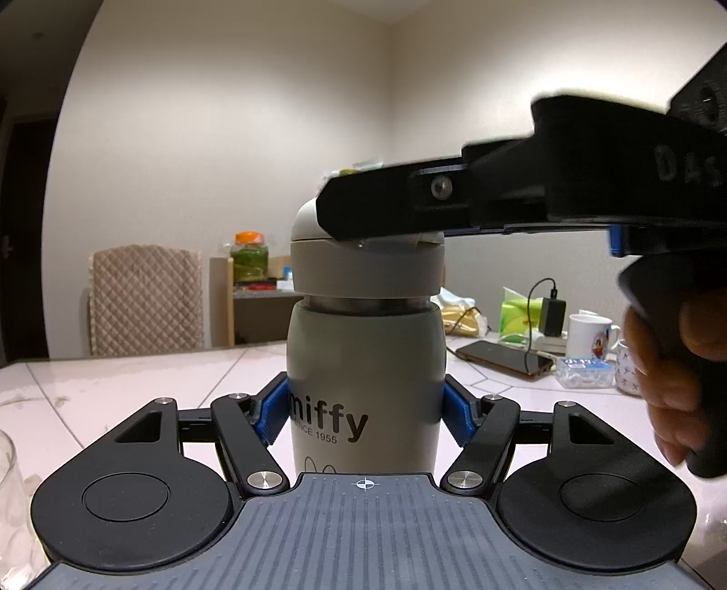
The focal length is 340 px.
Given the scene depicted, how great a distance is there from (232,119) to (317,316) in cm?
140.8

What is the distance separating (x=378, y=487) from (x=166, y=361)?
0.49m

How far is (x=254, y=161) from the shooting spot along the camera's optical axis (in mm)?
1256

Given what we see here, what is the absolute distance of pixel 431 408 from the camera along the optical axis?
0.11 metres

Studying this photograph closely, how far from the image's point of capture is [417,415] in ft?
0.36

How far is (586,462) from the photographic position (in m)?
0.06

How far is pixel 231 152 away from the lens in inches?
47.18

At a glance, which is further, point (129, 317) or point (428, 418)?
point (129, 317)

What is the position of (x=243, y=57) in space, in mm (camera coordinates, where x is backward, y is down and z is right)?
(-1152, -1065, -538)

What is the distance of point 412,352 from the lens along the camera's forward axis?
0.11 m

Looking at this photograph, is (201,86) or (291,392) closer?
(291,392)

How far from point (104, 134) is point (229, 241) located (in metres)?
0.70

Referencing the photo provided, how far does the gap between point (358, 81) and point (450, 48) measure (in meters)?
0.51

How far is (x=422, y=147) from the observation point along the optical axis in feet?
4.68

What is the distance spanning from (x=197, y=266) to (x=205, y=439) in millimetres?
1140

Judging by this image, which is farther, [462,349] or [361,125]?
[361,125]

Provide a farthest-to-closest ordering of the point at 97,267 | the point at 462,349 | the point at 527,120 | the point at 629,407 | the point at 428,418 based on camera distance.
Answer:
the point at 527,120
the point at 97,267
the point at 462,349
the point at 629,407
the point at 428,418

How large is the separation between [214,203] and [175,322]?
1.580ft

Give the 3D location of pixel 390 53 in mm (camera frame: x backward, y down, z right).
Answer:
(-1564, -1398, 136)

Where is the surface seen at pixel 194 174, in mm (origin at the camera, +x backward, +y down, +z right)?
(-1127, -482, -659)

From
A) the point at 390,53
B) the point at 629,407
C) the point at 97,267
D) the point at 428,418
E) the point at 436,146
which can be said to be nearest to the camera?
the point at 428,418

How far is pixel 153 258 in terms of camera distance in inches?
38.58

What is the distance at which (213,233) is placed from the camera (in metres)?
1.20
